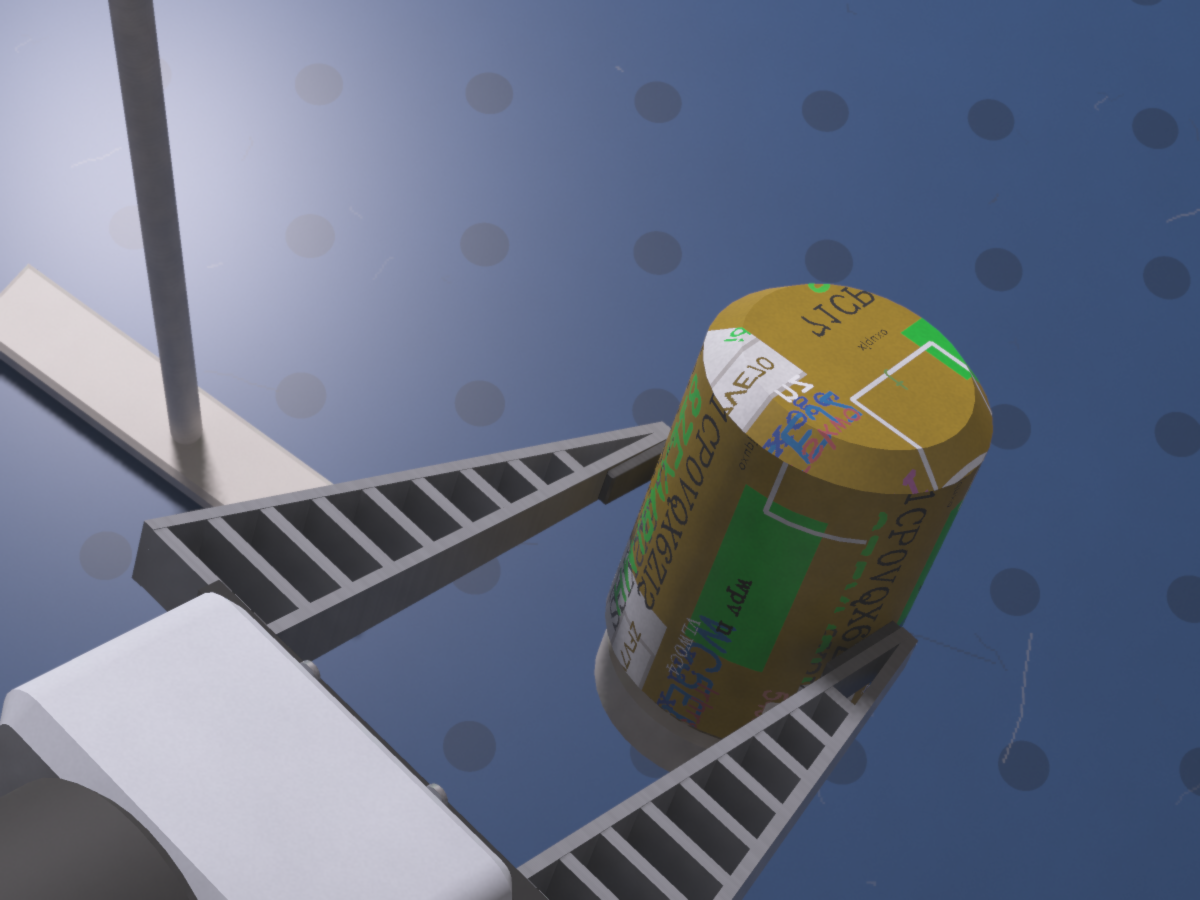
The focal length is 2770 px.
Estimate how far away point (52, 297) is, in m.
0.920
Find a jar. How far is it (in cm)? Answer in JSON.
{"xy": [785, 511], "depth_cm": 53.9}
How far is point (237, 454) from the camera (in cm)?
90.4
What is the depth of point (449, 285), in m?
0.947
